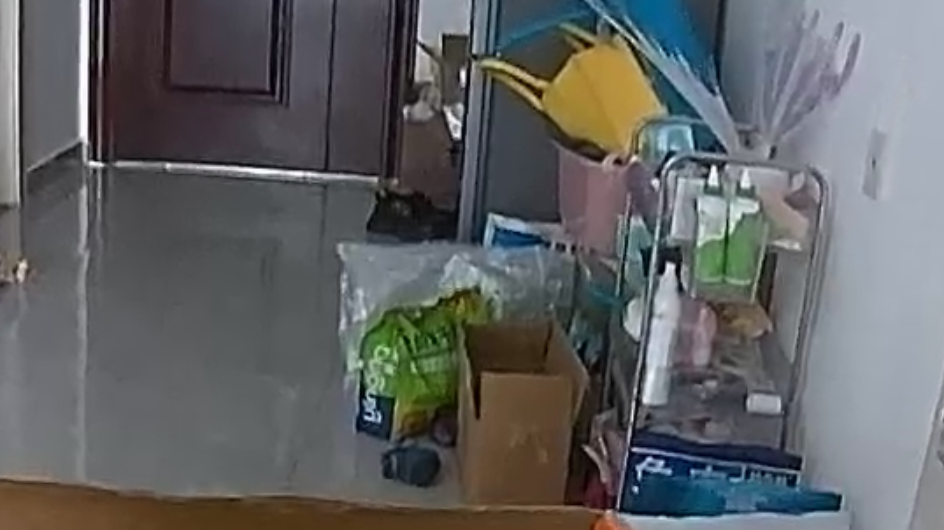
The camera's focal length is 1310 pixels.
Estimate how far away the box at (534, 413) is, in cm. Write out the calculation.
Actual size ≈ 20.2 cm
Endpoints: (458, 413), (579, 413)
Size in the image = 579 - 458 = 121 px
Depth = focal length · actual size / size in the image = 1310 · 20.2 / 121 = 218.7 cm
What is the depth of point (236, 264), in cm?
366.5
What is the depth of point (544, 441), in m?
2.14
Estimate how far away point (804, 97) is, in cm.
195.0
